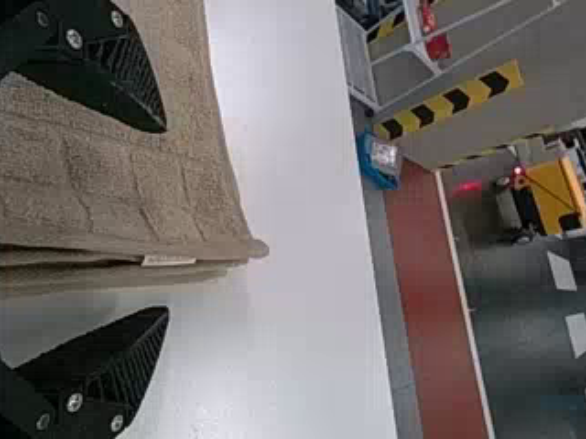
1. Give the depth of the towel at pixel (108, 172) relative to the camera. I need it in m.
0.20 meters.
2. Give the depth of the spot at (451, 21) relative to the camera. I need it in m.
2.04 meters.
3. Give the depth of the spot at (515, 24) relative to the camera. I need it in m.
1.79 meters.
4. Give the depth of the spot at (354, 414) relative to the camera. I need it in m.
0.29 meters.
5. Give the depth of the spot at (557, 344) relative to the camera. I need it in m.
4.56 meters.
